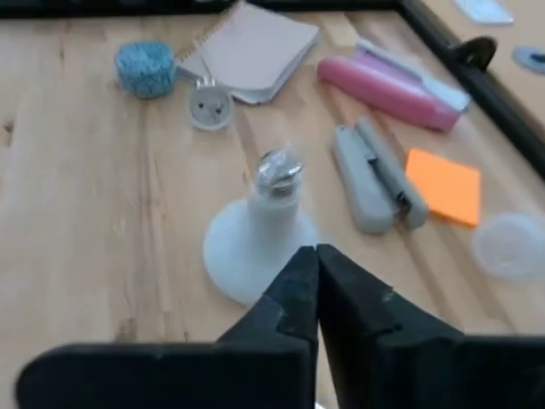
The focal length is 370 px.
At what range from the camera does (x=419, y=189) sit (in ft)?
1.175

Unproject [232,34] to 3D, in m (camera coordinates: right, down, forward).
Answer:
(-0.052, -0.217, 0.471)

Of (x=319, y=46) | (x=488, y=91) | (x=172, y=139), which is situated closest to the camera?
(x=172, y=139)

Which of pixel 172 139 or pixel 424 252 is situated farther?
pixel 172 139

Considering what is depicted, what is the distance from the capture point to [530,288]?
314mm

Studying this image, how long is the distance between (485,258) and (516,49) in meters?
0.433

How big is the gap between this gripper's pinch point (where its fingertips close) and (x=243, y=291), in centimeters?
17.0

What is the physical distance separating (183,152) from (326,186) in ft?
0.474

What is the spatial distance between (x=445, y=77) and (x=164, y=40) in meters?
0.376

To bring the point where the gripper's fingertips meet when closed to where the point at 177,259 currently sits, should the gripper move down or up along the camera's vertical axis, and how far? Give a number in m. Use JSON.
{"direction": "down", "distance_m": 0.026}

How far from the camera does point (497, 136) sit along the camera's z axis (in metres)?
0.429

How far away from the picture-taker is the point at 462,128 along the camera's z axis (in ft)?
1.413

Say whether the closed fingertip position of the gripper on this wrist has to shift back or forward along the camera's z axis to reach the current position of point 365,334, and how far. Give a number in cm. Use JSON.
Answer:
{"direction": "back", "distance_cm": 4.7}

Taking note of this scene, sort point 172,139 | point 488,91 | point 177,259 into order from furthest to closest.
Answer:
point 488,91 > point 172,139 > point 177,259

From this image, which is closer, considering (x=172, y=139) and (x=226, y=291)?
(x=226, y=291)

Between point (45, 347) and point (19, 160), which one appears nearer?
point (45, 347)

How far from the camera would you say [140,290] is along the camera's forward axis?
0.923ft

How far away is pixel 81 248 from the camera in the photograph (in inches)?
11.68

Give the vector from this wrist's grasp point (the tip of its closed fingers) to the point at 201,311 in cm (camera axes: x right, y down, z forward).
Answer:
(-6.6, 6.2, 16.7)

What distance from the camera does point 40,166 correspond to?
339 mm

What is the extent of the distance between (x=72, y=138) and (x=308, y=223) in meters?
0.244

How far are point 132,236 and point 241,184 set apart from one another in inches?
4.19

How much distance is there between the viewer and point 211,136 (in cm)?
38.2

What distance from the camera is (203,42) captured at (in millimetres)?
459

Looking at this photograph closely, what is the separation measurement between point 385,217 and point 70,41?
0.426 meters

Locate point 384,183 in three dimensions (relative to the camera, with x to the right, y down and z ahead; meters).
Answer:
(0.105, -0.020, 0.343)

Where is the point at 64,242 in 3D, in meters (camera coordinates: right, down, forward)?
(-0.167, 0.030, 0.298)
